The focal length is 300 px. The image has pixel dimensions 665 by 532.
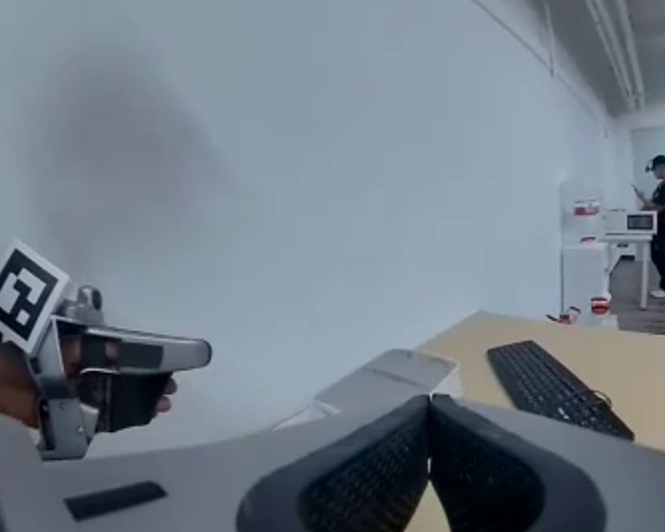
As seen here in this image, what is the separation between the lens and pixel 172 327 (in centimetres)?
55.2

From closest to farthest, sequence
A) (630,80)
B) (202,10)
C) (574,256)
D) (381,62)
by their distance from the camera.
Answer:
(202,10), (381,62), (574,256), (630,80)

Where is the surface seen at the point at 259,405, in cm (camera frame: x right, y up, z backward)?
(-16.5, -29.4, -64.6)

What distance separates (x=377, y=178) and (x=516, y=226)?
2.865ft

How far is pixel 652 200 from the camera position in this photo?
1878 millimetres

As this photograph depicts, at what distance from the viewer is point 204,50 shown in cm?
52.4

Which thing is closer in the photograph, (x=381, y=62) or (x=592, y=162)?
(x=381, y=62)

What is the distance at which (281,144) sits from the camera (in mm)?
636

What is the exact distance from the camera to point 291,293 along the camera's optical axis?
677 mm

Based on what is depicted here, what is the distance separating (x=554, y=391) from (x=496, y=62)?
138.6 centimetres

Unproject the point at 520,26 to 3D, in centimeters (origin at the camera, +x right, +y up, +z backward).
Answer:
(97.6, 140.6, -120.0)

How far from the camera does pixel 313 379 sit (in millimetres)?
713

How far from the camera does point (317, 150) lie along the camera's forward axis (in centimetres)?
68.0

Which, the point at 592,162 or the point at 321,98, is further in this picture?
the point at 592,162

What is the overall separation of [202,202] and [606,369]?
37.20 inches

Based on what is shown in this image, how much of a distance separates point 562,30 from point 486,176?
2.16 meters

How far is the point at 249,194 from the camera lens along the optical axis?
613 millimetres

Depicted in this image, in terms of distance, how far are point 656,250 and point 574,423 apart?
3199mm

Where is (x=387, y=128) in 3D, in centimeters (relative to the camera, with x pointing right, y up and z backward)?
(13.5, 38.0, -78.1)

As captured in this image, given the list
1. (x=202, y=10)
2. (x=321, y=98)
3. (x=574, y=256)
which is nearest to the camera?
(x=202, y=10)

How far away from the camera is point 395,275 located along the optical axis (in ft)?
2.75

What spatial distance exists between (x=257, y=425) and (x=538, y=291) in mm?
1529

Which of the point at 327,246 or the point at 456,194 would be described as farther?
the point at 456,194
